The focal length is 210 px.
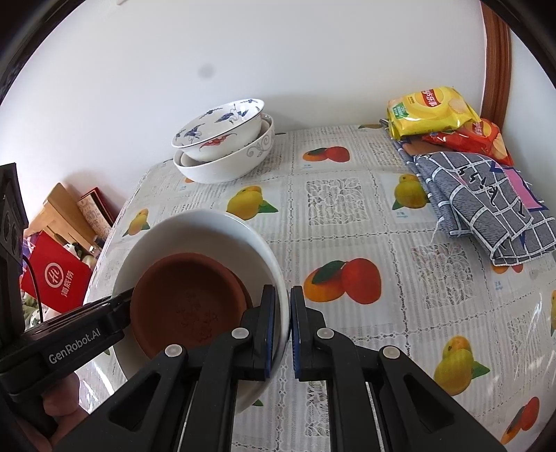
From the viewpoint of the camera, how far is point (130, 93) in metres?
0.336

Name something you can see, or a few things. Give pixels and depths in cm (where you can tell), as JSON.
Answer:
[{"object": "white bowl", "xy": [195, 229], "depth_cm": 13.3}, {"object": "clay bowl", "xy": [184, 303], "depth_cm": 11.8}, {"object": "red box", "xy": [56, 275]}, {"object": "grey checked cloth", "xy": [487, 202]}]

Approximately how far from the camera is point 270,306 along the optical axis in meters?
0.093

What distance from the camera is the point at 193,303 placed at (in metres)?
0.119

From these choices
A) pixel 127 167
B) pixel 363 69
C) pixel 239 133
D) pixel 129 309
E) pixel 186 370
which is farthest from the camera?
pixel 127 167

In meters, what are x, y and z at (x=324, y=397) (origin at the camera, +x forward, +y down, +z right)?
(0.152, 0.146, 0.038)

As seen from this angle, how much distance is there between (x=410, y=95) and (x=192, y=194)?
462 mm

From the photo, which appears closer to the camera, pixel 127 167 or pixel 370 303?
pixel 370 303

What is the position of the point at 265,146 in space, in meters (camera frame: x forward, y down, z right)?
(0.319, -0.144, -0.027)

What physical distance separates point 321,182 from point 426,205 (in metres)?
0.160

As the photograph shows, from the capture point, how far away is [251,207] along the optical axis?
30.3 centimetres

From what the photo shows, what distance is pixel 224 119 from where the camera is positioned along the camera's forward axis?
39.1cm

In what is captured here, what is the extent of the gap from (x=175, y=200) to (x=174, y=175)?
107 mm

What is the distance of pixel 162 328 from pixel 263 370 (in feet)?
0.254

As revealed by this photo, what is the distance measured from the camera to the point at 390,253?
0.731 ft

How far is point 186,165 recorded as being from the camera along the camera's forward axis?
0.333 m

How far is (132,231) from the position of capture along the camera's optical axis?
1.149 feet

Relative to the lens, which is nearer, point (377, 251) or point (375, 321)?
point (375, 321)
